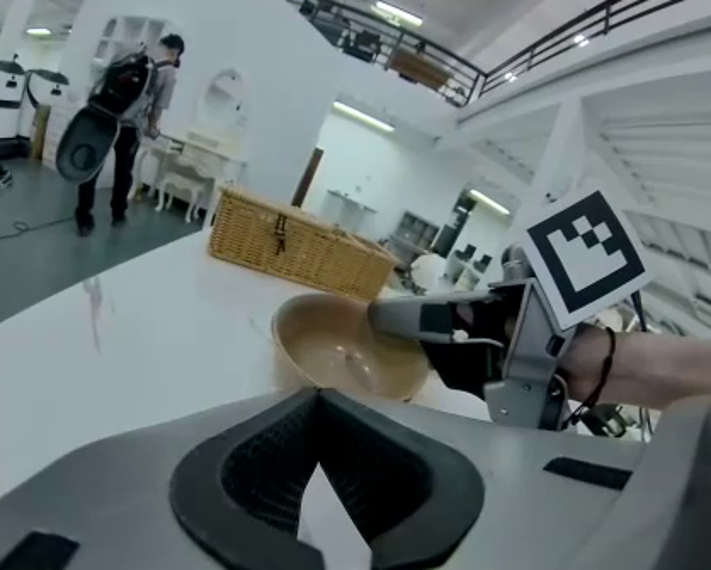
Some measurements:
What's the z-distance of the spot at pixel 415,147 from the camera?
~4.86 m.
Is the spot at pixel 191,74 further back in the scene than the spot at pixel 266,354? Yes or no?
Yes.
I need to know: is the spot at pixel 358,273 nearer the camera than the spot at pixel 138,184 is? Yes or no?
Yes.
Which one is closer to the lens, the spot at pixel 221,94 or the spot at pixel 417,85, in this image?
The spot at pixel 221,94.
Roughly how far is the spot at pixel 266,354 from the spot at pixel 221,94 in the actual scene?
~2.90 m.
